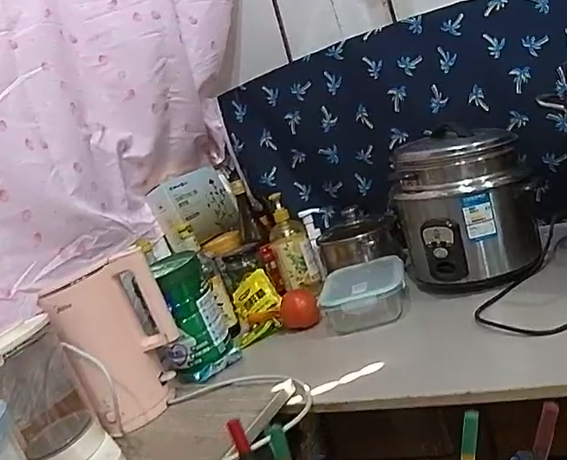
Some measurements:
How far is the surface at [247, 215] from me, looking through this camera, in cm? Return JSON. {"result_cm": 120.3}
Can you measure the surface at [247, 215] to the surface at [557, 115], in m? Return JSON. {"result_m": 0.690}
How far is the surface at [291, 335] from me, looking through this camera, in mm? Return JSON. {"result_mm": 974}
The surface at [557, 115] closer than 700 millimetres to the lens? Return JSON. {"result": false}
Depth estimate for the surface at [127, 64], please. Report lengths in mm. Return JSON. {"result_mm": 1096}
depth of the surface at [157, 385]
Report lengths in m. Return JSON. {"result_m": 0.787}
